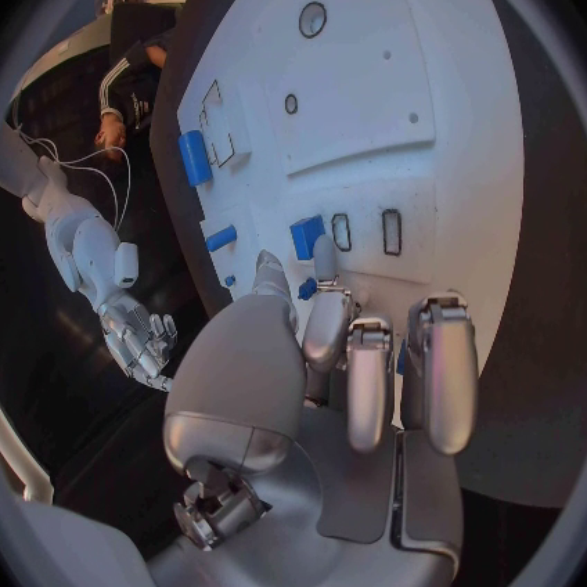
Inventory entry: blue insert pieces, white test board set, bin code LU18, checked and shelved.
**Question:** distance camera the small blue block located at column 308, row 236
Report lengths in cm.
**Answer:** 13.1

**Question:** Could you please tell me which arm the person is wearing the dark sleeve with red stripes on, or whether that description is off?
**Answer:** The stripes are white, not red.

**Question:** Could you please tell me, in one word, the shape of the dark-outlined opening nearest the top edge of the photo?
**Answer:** Circle

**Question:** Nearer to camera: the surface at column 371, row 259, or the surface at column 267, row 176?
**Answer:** surface at column 371, row 259

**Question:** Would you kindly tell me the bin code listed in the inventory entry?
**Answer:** The bin code listed is LU18.

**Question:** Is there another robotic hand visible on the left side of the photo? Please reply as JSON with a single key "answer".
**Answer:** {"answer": "yes"}

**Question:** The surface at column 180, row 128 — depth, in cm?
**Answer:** 23.1

